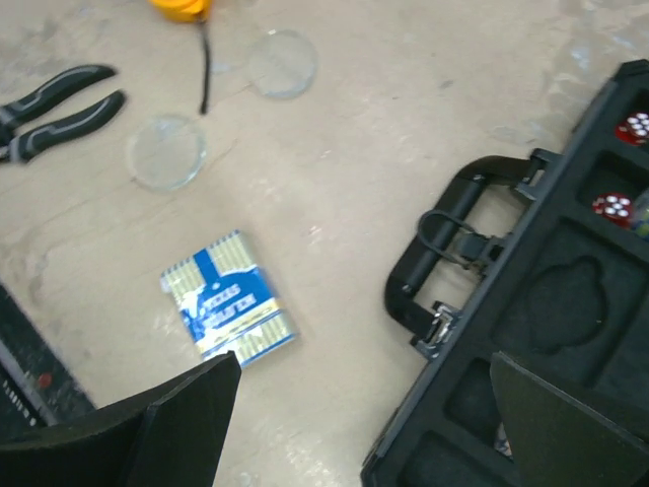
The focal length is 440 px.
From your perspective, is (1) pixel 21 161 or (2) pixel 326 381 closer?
(2) pixel 326 381

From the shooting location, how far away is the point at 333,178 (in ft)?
1.148

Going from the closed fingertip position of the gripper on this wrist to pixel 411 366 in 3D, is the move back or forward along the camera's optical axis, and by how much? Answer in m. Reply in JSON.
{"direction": "forward", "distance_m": 0.168}

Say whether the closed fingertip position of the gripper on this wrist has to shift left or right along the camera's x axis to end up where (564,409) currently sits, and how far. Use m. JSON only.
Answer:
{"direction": "right", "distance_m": 0.036}

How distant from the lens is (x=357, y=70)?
14.28 inches

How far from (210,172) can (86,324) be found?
154 millimetres

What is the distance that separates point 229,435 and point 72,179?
248 millimetres

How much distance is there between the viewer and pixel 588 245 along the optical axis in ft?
0.871

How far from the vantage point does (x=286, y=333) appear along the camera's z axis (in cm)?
31.3

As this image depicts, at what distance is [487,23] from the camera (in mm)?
350

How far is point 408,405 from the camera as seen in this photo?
0.855ft

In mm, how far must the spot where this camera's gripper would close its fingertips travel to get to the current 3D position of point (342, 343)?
184

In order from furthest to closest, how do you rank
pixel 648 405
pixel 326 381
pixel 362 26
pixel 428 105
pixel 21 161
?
pixel 21 161, pixel 362 26, pixel 428 105, pixel 326 381, pixel 648 405

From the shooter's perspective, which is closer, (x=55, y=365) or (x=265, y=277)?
(x=265, y=277)

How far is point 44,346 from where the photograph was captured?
370 millimetres

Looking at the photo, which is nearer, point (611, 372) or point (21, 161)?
point (611, 372)

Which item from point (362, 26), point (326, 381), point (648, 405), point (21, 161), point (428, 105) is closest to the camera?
point (648, 405)

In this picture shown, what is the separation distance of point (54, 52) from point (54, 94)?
5.0 cm

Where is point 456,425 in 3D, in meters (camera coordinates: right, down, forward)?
(0.079, 0.109, 0.254)

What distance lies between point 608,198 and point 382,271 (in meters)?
0.161

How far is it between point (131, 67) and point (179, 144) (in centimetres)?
9.1

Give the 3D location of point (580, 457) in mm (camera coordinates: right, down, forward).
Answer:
(50, 42, 79)

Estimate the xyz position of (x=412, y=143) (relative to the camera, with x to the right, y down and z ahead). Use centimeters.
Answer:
(7.0, -7.9, 34.3)

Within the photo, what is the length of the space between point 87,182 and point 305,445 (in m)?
0.278

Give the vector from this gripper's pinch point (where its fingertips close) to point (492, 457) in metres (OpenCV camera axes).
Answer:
(0.085, 0.088, 0.102)

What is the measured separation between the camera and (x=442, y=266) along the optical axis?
0.322 metres

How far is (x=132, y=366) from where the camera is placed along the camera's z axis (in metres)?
0.352
